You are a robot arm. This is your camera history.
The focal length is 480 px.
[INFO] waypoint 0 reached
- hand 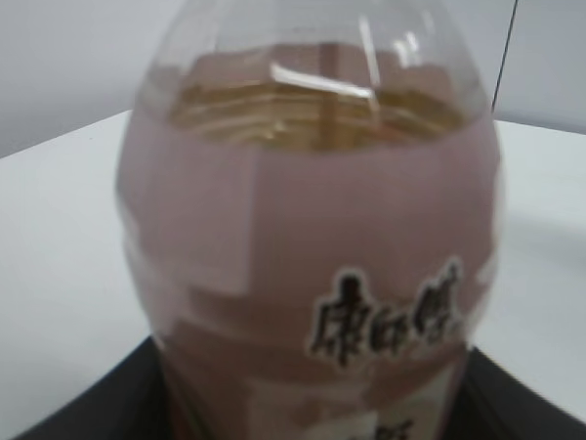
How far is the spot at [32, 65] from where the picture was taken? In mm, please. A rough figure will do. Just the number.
504
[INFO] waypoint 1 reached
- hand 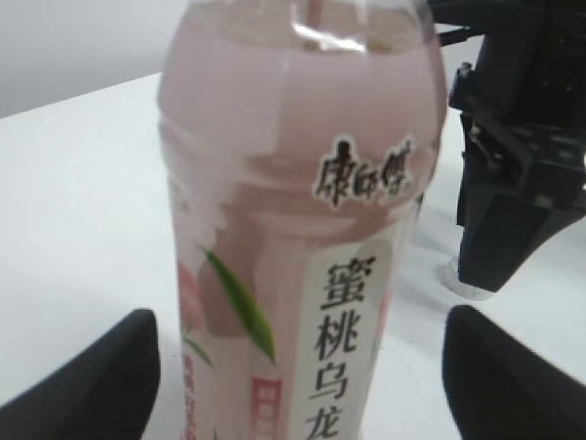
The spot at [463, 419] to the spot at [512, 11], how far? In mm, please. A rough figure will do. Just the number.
161
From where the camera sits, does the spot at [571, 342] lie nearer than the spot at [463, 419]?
nope
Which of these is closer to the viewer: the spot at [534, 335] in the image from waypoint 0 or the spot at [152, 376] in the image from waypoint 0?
spot at [152, 376] in the image from waypoint 0
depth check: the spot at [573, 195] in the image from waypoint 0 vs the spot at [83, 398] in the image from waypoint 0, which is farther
spot at [573, 195] in the image from waypoint 0
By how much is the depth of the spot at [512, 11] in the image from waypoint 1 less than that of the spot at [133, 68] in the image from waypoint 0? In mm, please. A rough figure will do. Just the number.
403
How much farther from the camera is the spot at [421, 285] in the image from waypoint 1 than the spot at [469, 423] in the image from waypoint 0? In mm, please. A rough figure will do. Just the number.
194
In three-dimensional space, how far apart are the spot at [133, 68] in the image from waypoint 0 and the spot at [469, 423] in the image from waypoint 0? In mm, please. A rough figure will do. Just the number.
606
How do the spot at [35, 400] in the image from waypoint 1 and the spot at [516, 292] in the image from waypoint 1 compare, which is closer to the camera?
spot at [35, 400] in the image from waypoint 1
